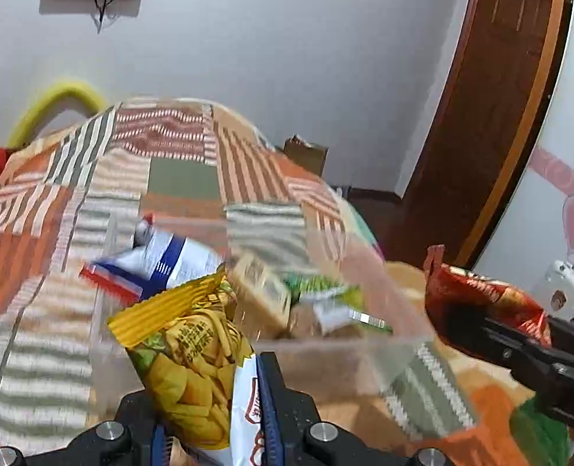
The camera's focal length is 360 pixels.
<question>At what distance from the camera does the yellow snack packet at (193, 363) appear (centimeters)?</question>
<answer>8.0 cm.</answer>
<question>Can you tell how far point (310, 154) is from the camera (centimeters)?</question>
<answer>163.3 cm.</answer>
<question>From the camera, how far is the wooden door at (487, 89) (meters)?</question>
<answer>1.824 m.</answer>
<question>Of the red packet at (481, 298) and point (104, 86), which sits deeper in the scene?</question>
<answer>Point (104, 86).</answer>
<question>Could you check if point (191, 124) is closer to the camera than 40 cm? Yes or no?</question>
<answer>No.</answer>
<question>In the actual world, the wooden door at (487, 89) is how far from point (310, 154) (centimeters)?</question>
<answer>127.3 cm.</answer>
